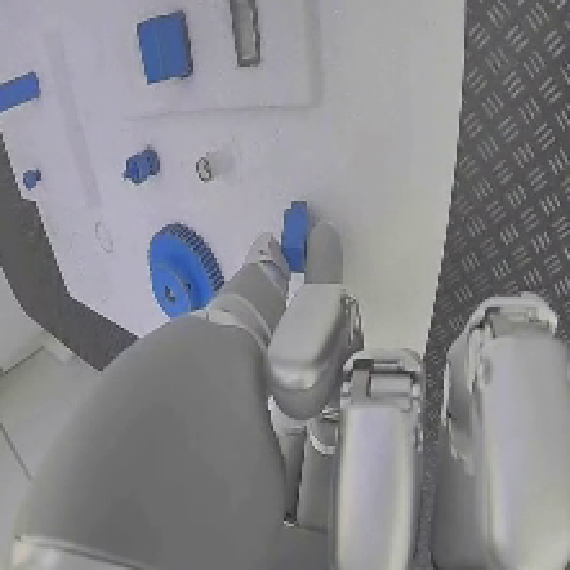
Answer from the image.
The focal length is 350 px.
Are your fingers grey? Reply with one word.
Yes
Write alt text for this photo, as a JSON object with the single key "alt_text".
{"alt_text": "A grey robot hand holds a small blue block over a white board with other blue parts on it."}
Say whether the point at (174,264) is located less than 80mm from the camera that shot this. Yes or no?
No
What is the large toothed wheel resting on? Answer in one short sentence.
The large toothed wheel is on the white board.
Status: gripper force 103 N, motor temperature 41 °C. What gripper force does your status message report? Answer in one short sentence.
The reported gripper force is 103 N.
